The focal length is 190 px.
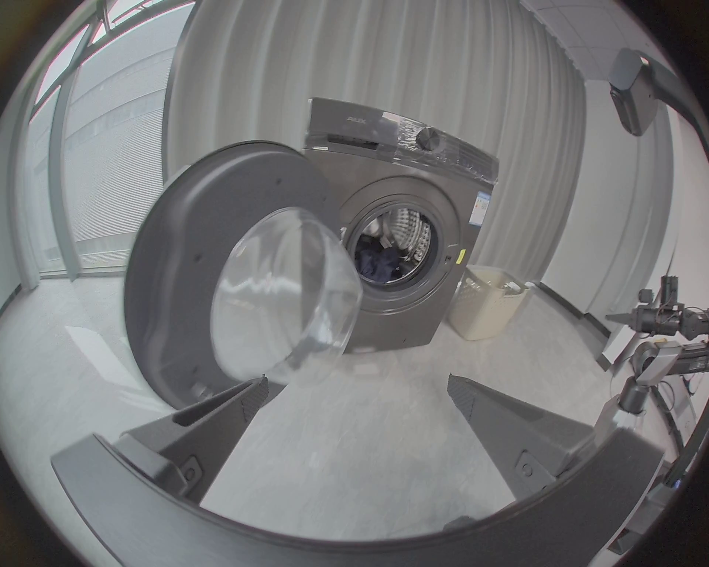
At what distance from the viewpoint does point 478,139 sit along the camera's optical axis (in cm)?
87.4

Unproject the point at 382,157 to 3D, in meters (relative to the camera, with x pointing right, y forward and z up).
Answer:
(0.069, 0.408, 0.301)

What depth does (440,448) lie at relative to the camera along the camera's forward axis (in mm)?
470

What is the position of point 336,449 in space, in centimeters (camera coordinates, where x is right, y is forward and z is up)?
(-5.0, 45.8, -49.8)

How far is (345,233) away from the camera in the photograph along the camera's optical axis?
19.99 inches

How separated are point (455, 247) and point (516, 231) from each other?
1336mm

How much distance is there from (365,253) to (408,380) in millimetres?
539

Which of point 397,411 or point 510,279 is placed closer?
point 397,411

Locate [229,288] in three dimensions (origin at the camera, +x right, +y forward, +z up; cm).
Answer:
(-12.8, 17.7, -0.6)

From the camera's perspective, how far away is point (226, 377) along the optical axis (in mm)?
204

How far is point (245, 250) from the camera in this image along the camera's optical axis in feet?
0.614

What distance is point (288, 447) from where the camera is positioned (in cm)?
43.8

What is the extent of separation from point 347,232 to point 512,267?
189.6 cm

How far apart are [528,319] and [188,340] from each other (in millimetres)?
1896

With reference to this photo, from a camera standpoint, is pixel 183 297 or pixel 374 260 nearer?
pixel 183 297

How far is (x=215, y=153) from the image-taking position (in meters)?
0.137

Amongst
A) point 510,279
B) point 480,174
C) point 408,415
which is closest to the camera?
point 480,174

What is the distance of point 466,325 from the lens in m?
0.919

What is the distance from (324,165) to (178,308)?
0.407 meters

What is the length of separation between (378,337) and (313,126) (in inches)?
28.44

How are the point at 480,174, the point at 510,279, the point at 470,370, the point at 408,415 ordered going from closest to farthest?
1. the point at 480,174
2. the point at 408,415
3. the point at 470,370
4. the point at 510,279

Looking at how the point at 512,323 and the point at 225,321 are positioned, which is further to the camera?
the point at 512,323

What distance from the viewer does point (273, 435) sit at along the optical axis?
460 mm
